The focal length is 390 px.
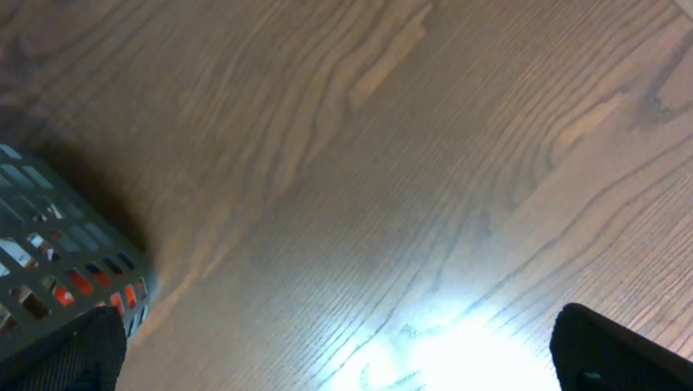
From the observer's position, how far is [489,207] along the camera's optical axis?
38.2 centimetres

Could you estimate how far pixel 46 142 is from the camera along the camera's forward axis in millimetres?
376

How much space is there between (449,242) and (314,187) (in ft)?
0.473

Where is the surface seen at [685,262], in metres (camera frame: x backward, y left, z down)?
(-0.387, -0.337, 0.067)

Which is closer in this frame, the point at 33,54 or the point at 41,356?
the point at 41,356

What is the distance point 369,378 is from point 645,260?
30.1 cm

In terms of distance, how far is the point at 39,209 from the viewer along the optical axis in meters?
0.302

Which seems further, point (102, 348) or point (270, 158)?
point (270, 158)

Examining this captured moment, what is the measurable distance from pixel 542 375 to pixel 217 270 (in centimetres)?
34.9

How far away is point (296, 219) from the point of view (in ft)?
1.258

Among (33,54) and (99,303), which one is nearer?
(99,303)

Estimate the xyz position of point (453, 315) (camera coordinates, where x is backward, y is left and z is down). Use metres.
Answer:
(-0.393, -0.108, 0.121)

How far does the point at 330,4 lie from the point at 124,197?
0.899 feet

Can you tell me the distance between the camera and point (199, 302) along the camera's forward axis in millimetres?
393

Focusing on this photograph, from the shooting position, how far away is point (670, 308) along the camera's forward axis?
392mm

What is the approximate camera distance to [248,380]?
40.1 centimetres

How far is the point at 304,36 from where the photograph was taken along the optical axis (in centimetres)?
36.5

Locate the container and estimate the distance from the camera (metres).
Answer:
(34,259), 0.263 metres
